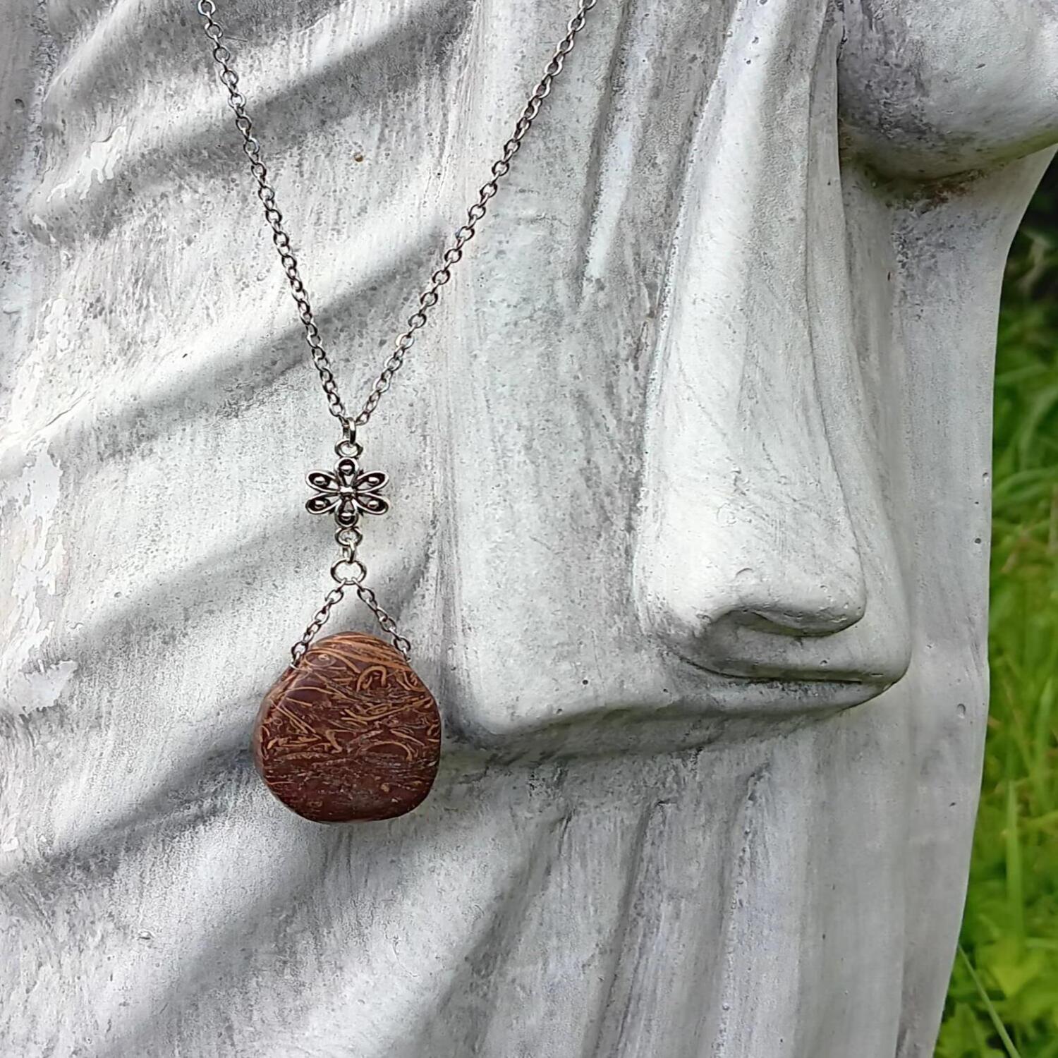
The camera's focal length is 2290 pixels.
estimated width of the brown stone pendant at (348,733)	1.2 inches
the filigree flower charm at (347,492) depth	14.9 inches
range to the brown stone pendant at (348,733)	14.6 inches
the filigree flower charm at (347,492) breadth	0.5 inches
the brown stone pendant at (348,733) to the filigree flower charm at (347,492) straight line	1.6 inches
